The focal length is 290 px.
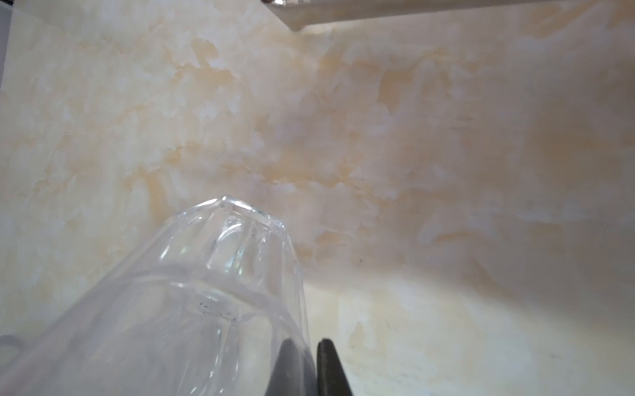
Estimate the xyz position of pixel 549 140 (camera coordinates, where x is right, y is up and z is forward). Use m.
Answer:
(0.090, 0.021, 0.115)

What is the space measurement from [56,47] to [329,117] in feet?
1.06

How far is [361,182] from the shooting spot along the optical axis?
0.475 feet

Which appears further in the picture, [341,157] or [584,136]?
[341,157]

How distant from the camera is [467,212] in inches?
4.93

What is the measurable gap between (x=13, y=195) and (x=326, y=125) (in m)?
0.37

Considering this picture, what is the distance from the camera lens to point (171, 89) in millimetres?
207

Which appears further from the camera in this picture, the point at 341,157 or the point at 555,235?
the point at 341,157

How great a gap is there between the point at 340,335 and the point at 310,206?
6.3cm

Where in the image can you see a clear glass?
[173,325]

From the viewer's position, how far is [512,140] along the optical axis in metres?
0.12

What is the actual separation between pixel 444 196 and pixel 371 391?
9.2 cm

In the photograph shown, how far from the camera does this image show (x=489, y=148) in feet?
0.40

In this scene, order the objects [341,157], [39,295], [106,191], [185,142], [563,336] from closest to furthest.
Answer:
[563,336] < [341,157] < [185,142] < [106,191] < [39,295]

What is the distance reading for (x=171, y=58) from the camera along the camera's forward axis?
8.23 inches

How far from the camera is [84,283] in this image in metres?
0.24

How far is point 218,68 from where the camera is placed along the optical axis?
0.19 meters

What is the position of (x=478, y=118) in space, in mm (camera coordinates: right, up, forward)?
(69, 32, 125)
